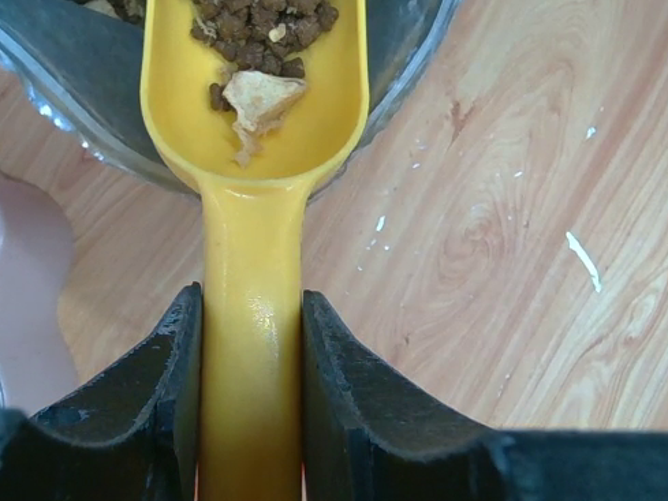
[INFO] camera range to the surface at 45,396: 10.8 inches
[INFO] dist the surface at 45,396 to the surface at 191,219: 4.6 inches
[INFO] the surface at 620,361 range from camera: 12.4 inches
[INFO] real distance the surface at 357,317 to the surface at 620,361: 5.2 inches
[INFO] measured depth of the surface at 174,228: 12.5 inches
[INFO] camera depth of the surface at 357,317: 12.3 inches
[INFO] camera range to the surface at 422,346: 12.3 inches
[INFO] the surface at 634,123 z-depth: 13.4 inches
